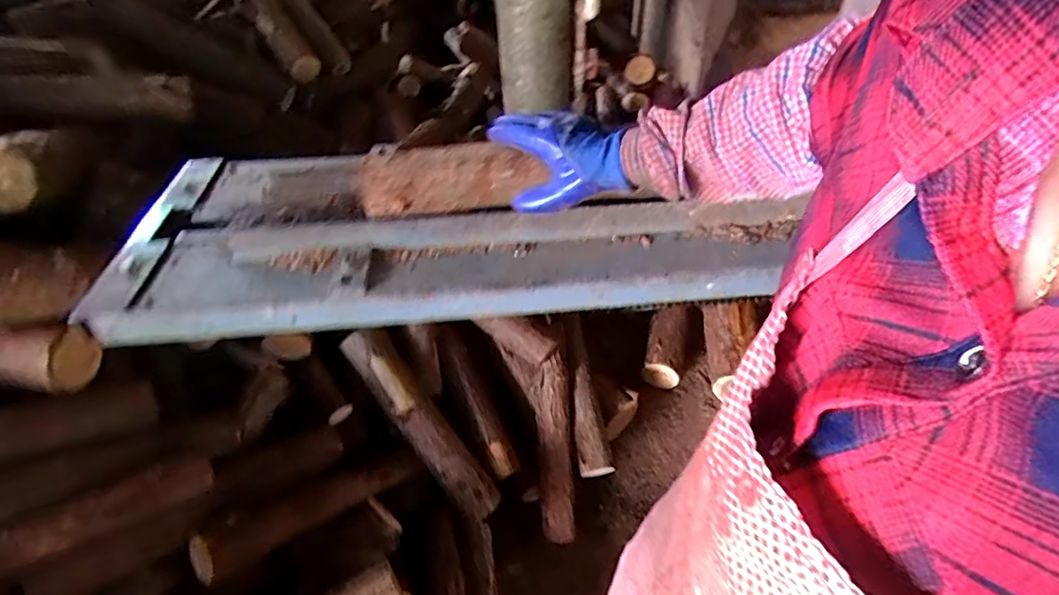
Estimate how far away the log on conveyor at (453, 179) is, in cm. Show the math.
Edges: (358, 188), (548, 168)
True size ≈ 23.8 cm
Apparent size = sqrt((548 - 358)^2 + (188 - 168)^2) = 191 px
Focal length ≈ 540 px
Distance = focal length * true size / apparent size = 540 * 23.8 / 191 = 67.3 cm
